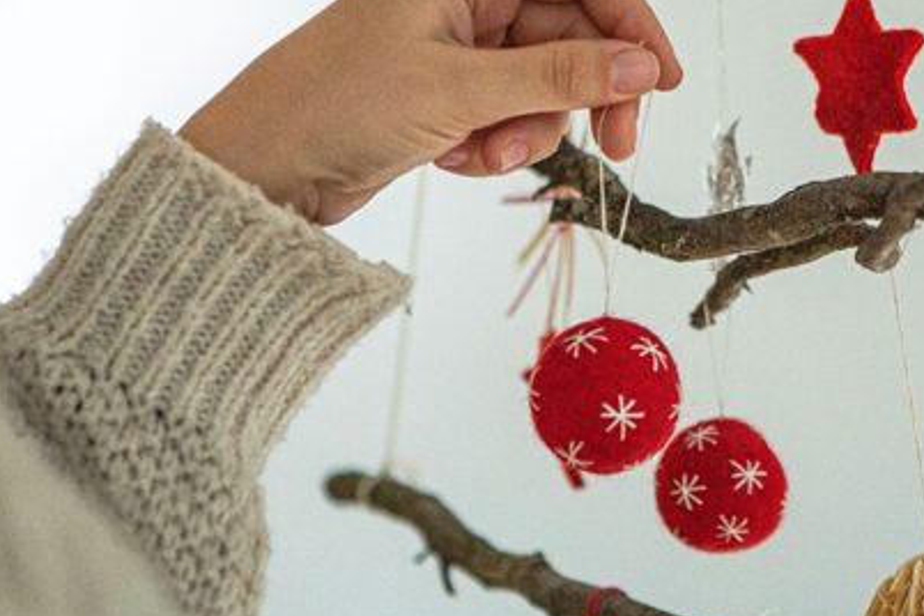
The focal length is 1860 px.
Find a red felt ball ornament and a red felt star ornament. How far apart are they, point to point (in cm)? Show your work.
Red felt ball ornament: at (605, 396), depth ≈ 69.4 cm
Red felt star ornament: at (860, 79), depth ≈ 70.9 cm
Gap across the image ≈ 15.4 cm
Depth gap = 70.9 - 69.4 = 1.5 cm
Distance = sqrt(gap across the image^2 + depth gap^2) = sqrt(15.4^2 + 1.5^2) = 15.5 cm
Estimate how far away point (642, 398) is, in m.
0.696
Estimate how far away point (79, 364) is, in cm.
57.7
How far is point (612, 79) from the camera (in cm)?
64.6
